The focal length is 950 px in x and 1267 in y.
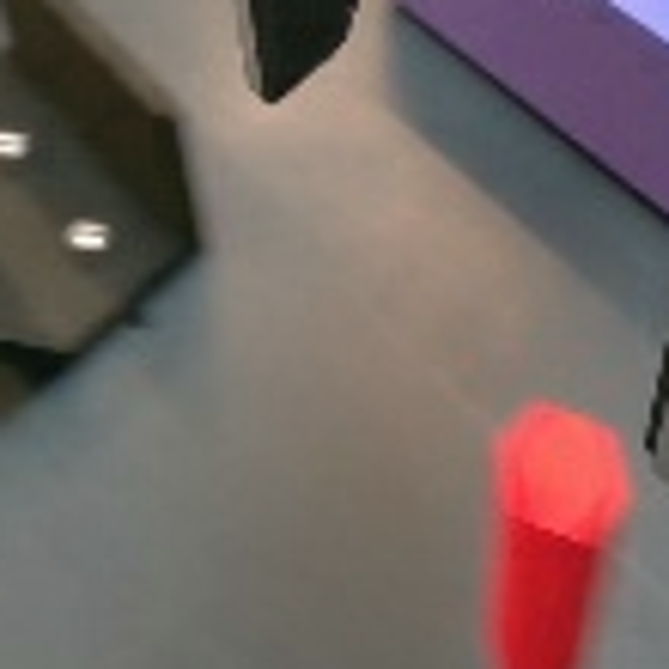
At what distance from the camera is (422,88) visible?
37.4 cm

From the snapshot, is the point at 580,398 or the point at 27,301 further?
the point at 27,301

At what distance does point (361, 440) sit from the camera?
29.6 centimetres

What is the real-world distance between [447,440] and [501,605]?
0.10 metres

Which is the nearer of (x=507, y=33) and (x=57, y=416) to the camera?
(x=57, y=416)

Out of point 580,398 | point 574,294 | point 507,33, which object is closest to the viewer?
point 580,398

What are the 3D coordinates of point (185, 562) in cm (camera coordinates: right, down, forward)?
(-4.3, 5.0, 28.0)

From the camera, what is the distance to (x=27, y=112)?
14.71 inches

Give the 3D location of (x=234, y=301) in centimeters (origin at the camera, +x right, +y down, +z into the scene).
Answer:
(-3.3, -0.8, 32.8)

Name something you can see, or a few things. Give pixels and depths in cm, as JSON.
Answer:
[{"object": "peg", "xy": [550, 586], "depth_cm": 17.4}]

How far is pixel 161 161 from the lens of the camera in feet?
1.03

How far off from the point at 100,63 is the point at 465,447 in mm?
151

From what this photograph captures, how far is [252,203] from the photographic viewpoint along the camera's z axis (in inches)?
13.75

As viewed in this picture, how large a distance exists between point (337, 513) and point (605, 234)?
0.408ft

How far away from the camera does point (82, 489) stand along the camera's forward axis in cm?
29.5

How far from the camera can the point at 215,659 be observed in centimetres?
26.4

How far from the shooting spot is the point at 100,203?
34.7 centimetres

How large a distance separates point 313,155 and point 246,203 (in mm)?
30
